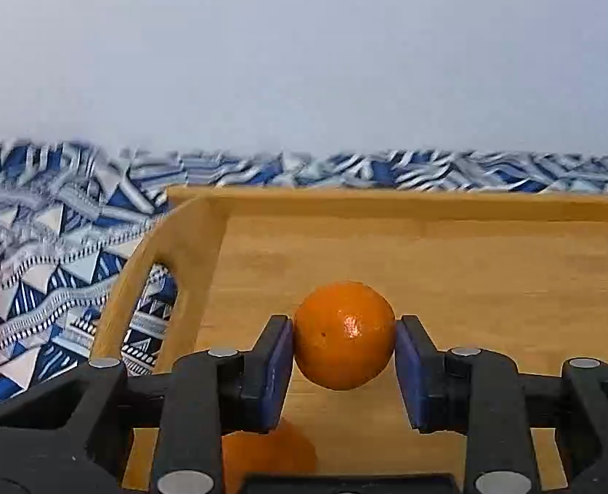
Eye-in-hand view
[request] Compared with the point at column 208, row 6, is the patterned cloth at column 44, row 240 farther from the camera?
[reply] no
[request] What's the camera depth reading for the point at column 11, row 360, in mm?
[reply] 263
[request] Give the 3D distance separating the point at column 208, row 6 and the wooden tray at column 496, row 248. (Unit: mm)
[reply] 320
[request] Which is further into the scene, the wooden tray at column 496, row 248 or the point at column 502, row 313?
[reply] wooden tray at column 496, row 248
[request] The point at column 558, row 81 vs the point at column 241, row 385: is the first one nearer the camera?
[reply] no
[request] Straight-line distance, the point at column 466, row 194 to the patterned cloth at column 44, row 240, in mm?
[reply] 293
